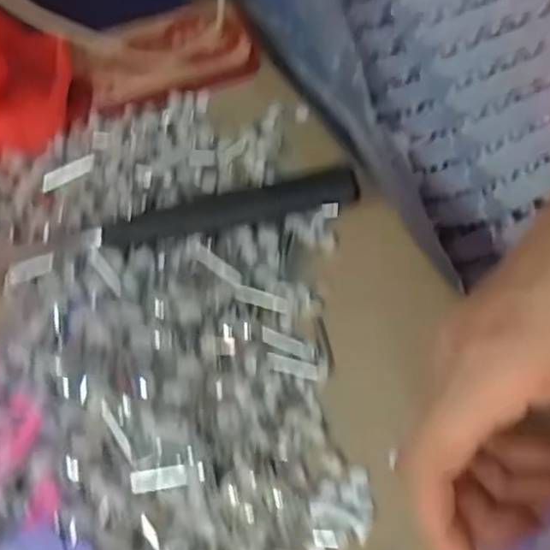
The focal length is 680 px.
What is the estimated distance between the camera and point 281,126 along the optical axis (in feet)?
1.292

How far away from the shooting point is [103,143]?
1.330ft

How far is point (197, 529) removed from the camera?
0.873 ft

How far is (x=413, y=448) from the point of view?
19.9cm

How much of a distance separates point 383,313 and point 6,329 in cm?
18.8

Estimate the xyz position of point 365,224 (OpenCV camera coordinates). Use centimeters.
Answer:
(4.7, -2.6, 34.1)

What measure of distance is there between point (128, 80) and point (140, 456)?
24.1 cm

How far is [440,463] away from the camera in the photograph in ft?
0.640

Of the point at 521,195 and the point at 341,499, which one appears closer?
the point at 341,499

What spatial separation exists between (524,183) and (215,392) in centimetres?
41.0

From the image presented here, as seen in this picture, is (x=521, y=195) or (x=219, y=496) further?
(x=521, y=195)

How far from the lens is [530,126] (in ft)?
1.995

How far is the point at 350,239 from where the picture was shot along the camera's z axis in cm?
34.2

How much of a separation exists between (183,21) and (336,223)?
0.203m

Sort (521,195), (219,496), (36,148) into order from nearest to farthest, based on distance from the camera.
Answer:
(219,496) → (36,148) → (521,195)

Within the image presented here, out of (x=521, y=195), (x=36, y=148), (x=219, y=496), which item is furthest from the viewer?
(x=521, y=195)

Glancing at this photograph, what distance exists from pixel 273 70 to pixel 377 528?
29.4cm

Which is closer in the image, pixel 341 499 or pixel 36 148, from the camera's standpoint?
pixel 341 499

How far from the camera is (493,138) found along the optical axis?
0.594 meters

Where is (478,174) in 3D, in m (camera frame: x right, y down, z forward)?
(0.184, -0.091, 0.593)

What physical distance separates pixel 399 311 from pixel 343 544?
115 millimetres

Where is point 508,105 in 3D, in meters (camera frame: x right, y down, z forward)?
(0.217, -0.157, 0.606)

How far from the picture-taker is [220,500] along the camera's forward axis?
0.886 feet
